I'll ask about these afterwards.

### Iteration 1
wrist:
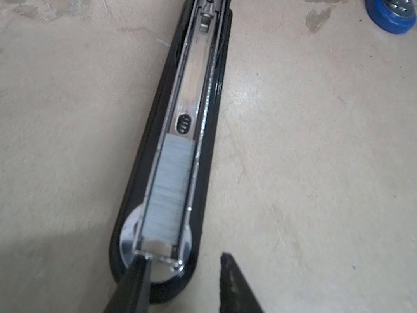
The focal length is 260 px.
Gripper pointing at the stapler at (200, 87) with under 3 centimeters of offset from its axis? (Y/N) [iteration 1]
N
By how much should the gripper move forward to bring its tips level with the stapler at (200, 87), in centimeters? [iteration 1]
5.8 centimeters.

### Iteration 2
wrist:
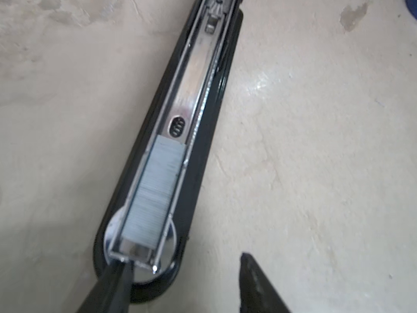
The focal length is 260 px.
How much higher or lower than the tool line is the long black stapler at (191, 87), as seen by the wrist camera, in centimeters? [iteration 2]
4.5 centimeters up relative to the gripper axis.
